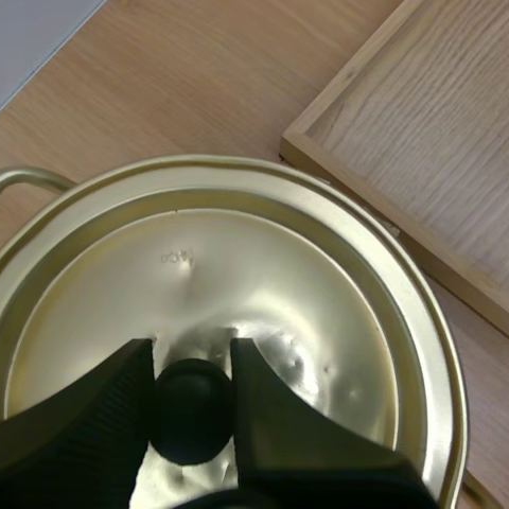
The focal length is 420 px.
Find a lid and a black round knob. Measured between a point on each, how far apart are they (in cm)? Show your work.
Lid: at (192, 253), depth: about 14.5 cm
Black round knob: at (192, 429), depth: about 11.1 cm
Gap in the image plane: about 4.7 cm
Depth gap = 14.5 - 11.1 = 3.4 cm
Distance = sqrt(gap in the image plane^2 + depth gap^2) = sqrt(4.7^2 + 3.4^2) = 5.8 cm
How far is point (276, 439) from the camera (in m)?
0.064
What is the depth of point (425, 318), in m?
0.140
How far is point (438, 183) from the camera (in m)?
0.213
